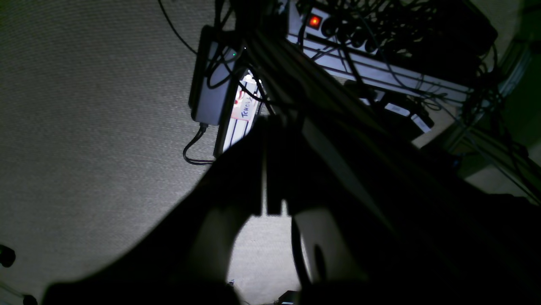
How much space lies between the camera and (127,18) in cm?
47.5

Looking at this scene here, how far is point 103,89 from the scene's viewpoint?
53.8cm

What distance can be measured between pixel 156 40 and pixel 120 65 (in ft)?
0.33

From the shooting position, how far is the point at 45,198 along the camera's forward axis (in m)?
0.66

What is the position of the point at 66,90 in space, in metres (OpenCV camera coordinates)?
(-0.480, -0.149, 0.523)

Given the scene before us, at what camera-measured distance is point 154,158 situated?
2.172 ft

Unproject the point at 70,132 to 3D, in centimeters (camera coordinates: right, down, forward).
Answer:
(-51.7, -5.6, 57.4)

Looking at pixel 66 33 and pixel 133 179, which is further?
pixel 133 179

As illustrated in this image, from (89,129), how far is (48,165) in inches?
6.54

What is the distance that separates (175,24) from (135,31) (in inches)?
3.35

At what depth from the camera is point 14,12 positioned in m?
0.43

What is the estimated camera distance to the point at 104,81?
0.53 metres

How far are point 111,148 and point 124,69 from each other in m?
0.22

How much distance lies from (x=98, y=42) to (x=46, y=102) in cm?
19.8

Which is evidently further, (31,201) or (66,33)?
(31,201)

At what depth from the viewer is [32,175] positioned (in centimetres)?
61.2

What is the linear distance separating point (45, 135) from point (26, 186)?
18.9 centimetres

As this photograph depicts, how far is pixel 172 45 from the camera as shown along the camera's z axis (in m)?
0.52

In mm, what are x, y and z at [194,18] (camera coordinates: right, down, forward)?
(-176, -298, 498)

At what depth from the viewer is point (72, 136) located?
1.899ft
